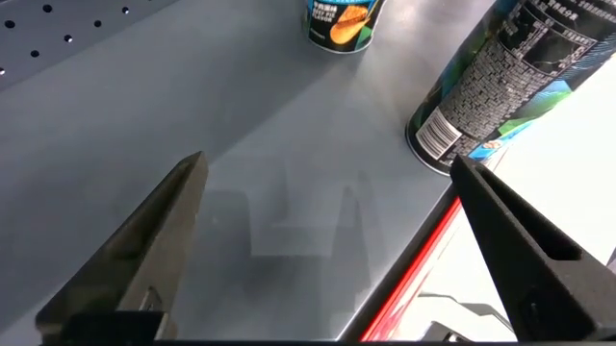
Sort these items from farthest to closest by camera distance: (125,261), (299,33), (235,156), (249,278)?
(299,33), (235,156), (249,278), (125,261)

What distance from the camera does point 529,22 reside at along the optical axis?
14.0 centimetres

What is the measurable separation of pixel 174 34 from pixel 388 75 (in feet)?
0.612

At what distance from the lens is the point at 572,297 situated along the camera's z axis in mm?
70

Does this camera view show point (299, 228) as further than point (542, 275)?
Yes

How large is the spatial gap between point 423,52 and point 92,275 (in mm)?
299

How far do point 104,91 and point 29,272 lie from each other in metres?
0.132

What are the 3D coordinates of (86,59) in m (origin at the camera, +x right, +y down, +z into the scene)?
(-0.175, -0.095, 0.247)

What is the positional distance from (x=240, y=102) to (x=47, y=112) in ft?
0.443

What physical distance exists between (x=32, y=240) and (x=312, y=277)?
16.6 centimetres

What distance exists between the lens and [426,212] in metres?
0.215

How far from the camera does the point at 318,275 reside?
0.190m

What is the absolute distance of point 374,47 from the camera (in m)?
0.285

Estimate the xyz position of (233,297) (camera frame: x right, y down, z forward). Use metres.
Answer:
(-0.043, 0.068, 0.180)

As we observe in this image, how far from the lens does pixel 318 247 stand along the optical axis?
0.198 m

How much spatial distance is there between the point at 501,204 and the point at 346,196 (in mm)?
124

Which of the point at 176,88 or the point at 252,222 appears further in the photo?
the point at 176,88

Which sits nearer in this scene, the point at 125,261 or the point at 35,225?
the point at 125,261

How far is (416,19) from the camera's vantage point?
1.016 feet

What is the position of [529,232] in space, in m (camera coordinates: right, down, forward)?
(0.065, 0.015, 0.091)

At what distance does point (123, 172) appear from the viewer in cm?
20.8

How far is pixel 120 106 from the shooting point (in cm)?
23.1

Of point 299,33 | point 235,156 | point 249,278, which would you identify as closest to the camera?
point 249,278
